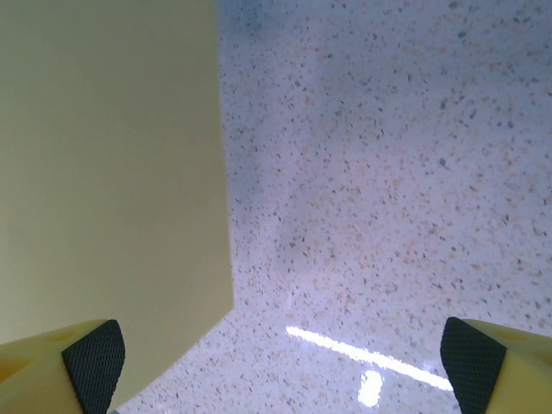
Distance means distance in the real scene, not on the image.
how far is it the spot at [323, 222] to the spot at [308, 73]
103 mm.
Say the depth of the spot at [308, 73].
232 mm.
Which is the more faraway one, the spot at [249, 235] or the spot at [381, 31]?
The spot at [249, 235].
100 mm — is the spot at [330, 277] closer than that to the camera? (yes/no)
No.
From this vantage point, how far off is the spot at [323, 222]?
228 mm.
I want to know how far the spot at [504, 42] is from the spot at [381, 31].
66 mm.
